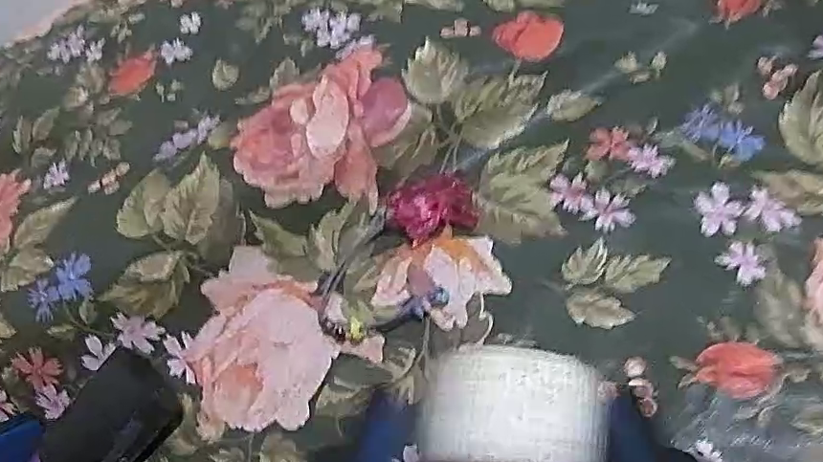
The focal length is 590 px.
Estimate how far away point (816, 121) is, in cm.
17.0
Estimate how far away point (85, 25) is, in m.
0.226
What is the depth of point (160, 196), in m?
0.159
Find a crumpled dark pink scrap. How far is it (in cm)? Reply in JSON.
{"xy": [431, 209], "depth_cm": 17.4}
